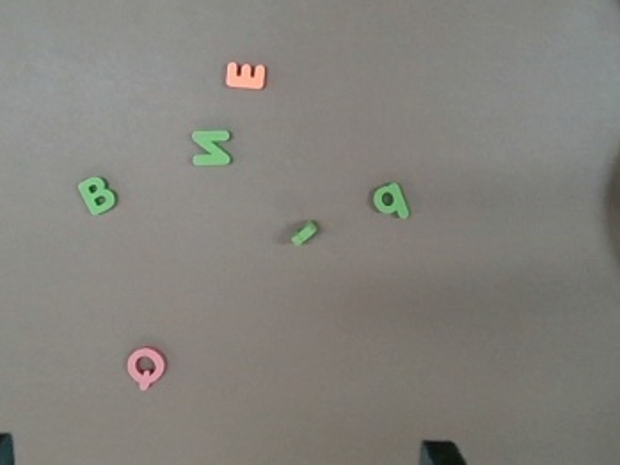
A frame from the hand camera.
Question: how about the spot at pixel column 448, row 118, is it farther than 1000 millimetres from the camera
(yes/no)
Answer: no

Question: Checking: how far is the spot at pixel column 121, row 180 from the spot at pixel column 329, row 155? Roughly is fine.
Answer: 181 millimetres

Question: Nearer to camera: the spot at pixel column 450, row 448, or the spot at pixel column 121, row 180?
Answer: the spot at pixel column 450, row 448

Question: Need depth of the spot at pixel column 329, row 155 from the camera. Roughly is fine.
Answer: 595 millimetres

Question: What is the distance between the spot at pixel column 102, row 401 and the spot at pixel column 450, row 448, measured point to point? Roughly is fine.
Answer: 529 millimetres

